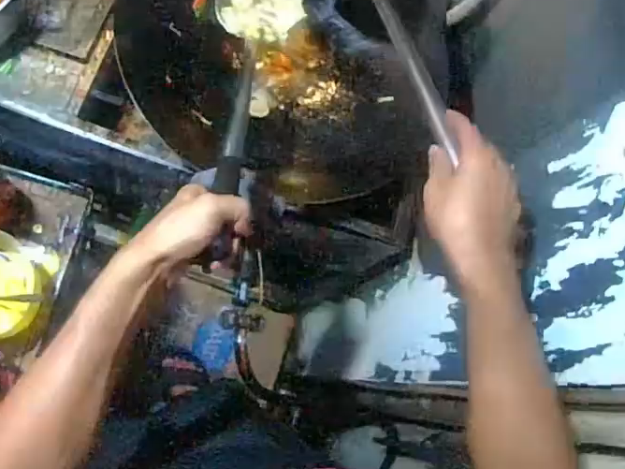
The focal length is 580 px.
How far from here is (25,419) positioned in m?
0.349

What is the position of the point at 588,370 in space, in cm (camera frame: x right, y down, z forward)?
(24.6, 12.3, 45.6)

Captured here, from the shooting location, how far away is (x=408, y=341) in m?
0.816

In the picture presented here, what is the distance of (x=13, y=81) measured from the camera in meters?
0.692

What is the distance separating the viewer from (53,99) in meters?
0.702

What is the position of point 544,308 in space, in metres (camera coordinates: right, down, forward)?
(0.232, 0.077, 0.538)

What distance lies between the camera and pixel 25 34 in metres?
0.708

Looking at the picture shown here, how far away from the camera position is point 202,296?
4.817ft

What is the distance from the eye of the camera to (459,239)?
45.0 cm

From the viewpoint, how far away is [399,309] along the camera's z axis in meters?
0.863

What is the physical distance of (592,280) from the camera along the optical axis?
0.476 metres
